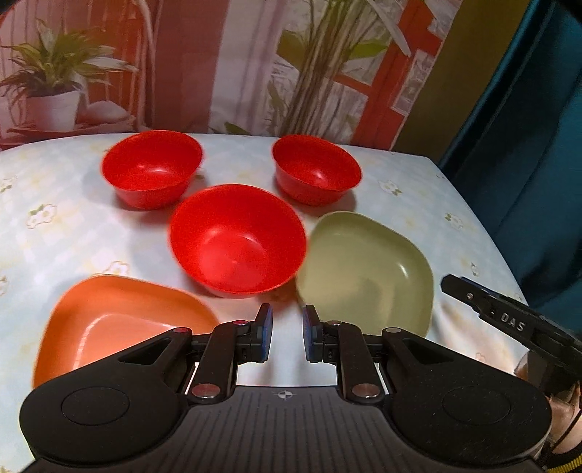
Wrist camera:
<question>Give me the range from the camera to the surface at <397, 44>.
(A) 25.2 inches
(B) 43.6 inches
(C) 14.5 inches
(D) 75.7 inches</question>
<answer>C</answer>
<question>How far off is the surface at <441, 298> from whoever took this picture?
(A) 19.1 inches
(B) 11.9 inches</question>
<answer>B</answer>
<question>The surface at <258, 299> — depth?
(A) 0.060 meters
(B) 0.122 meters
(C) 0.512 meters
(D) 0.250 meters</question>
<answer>D</answer>
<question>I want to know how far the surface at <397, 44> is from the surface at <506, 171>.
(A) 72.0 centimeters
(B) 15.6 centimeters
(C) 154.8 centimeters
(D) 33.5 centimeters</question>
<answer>D</answer>
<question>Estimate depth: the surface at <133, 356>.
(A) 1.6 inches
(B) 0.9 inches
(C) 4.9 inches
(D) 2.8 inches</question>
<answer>D</answer>
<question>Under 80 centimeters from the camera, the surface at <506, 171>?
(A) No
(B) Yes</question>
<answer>B</answer>
